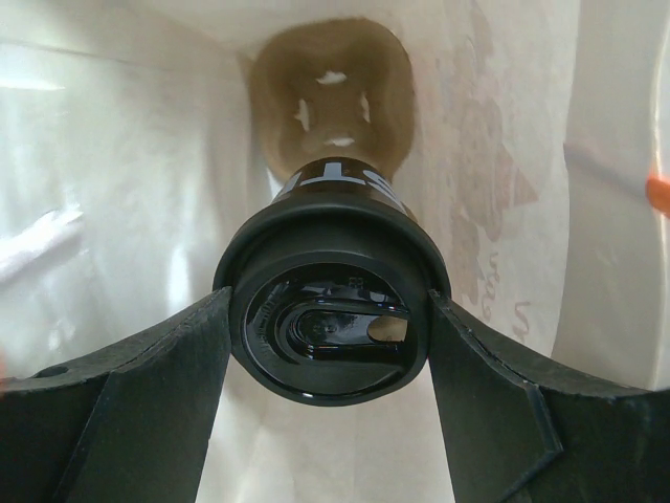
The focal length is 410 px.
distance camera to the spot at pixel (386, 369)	147 mm.
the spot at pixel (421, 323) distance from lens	135 mm.
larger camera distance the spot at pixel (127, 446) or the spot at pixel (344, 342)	The spot at pixel (344, 342).
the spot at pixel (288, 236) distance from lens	131 mm.
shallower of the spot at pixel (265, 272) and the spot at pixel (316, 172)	The spot at pixel (265, 272).
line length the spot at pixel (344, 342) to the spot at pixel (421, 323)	29 mm.
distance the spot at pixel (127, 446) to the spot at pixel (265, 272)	61 mm.
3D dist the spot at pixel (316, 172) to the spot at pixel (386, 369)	84 mm.
